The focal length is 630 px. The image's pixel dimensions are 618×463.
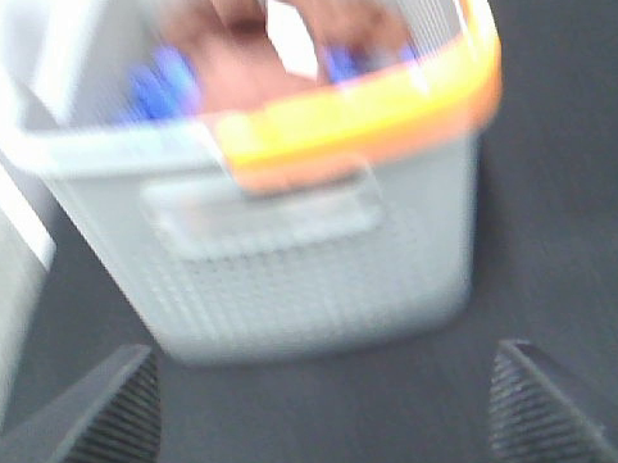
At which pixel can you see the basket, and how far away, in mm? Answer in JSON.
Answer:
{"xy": [313, 266], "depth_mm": 377}

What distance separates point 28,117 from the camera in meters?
0.35

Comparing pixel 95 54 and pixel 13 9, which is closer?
pixel 95 54

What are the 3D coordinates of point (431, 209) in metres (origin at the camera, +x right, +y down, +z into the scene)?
(0.070, -0.013, 0.362)

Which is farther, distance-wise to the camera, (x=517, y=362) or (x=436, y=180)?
(x=436, y=180)

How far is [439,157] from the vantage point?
33.4 cm

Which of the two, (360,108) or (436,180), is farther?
(436,180)

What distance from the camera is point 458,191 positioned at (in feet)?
1.20

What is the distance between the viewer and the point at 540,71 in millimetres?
600

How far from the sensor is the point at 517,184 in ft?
1.68

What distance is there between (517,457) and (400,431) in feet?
0.99

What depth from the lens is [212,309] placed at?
404 millimetres

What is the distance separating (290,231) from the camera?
1.157ft

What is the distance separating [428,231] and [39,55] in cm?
48.1

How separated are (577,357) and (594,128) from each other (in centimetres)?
22.5

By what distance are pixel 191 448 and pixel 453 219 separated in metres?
0.22

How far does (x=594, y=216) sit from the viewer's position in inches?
18.83

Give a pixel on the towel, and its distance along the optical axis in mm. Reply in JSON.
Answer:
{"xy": [236, 51], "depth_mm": 516}

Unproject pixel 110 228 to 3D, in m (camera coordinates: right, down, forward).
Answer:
(-0.107, -0.001, 0.344)
